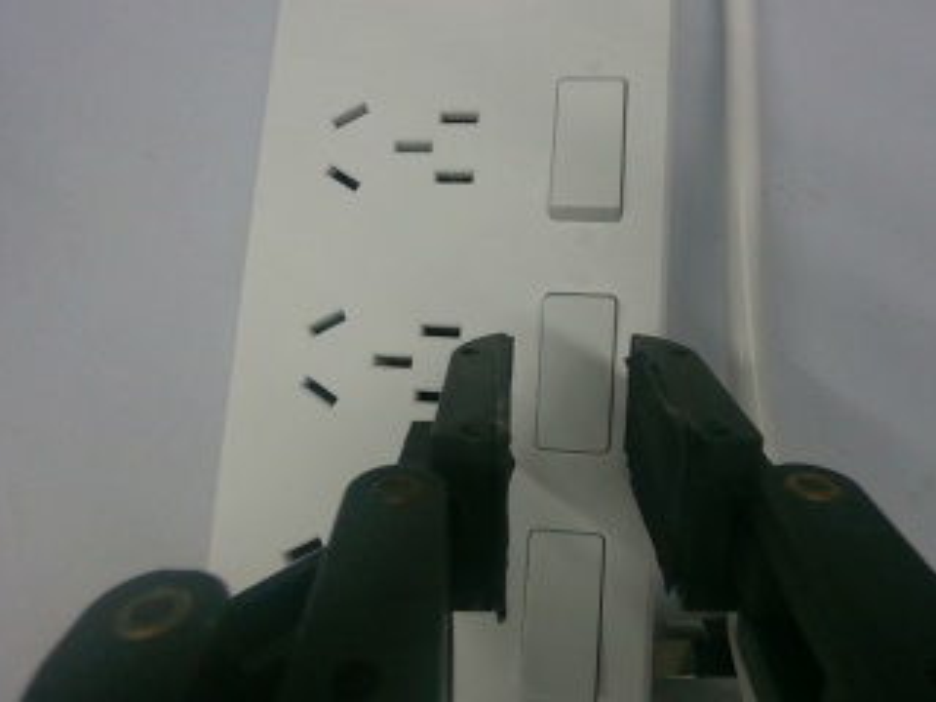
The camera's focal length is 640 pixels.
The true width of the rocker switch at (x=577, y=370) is 1.3 cm.
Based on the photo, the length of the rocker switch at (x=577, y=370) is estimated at 2.9 cm.
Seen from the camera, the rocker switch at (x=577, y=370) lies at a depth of 11.8 cm.
